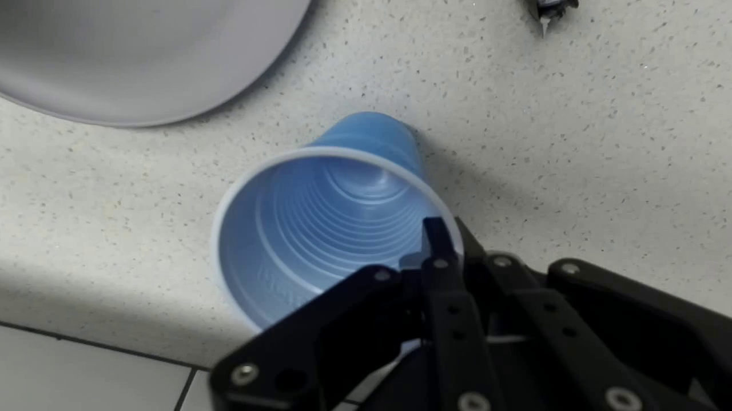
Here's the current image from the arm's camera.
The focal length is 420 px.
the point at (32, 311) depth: 0.360 meters
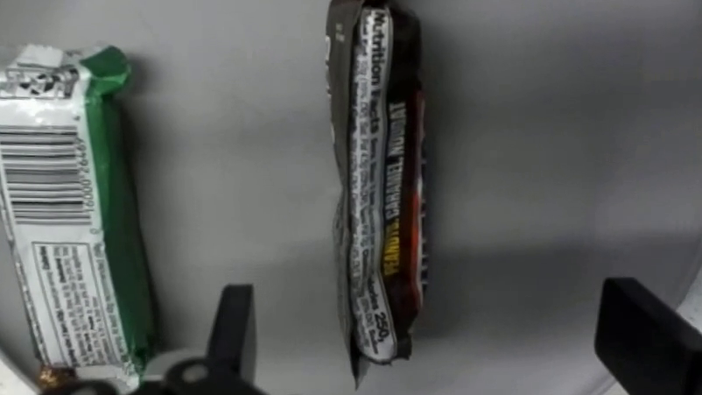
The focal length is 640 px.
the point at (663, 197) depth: 0.227 meters
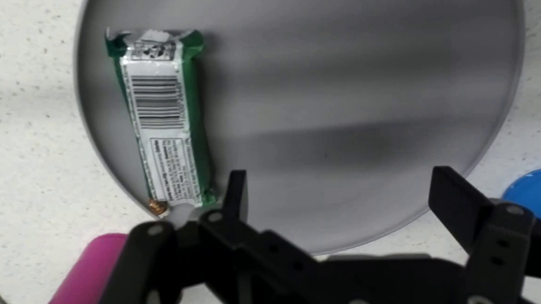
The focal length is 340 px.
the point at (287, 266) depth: 0.084 meters
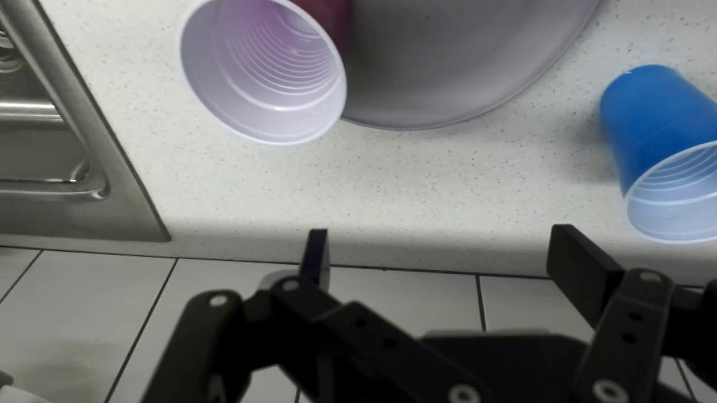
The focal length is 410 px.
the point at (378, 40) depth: 0.319 meters
